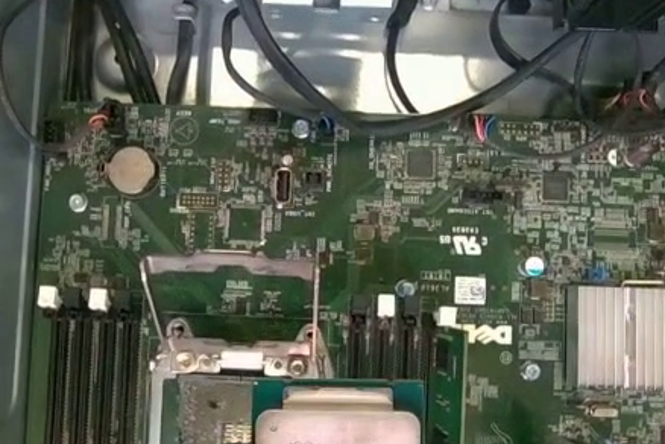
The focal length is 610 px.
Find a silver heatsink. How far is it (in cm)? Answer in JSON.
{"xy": [626, 332], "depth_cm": 24.2}
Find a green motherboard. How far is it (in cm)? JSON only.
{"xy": [447, 222], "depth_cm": 25.6}
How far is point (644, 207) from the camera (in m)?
0.256
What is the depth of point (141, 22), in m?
0.281
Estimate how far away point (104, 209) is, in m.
0.258
